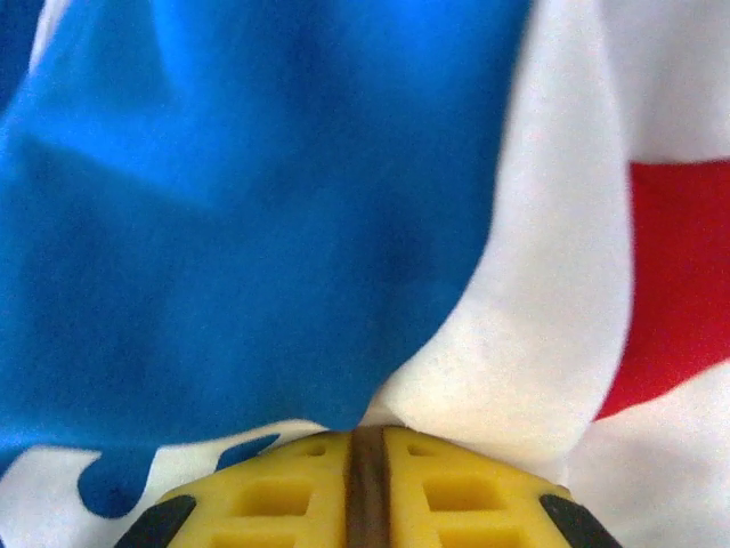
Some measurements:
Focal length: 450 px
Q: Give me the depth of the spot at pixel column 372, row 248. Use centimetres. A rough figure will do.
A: 8 cm.
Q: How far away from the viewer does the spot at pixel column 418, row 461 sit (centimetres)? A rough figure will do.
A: 7 cm.
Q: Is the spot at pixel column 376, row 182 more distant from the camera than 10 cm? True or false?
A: False.
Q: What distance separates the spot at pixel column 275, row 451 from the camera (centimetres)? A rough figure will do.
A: 8 cm.
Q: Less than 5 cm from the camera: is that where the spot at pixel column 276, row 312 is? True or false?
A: False.
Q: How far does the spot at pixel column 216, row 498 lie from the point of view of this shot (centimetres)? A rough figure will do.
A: 6 cm.
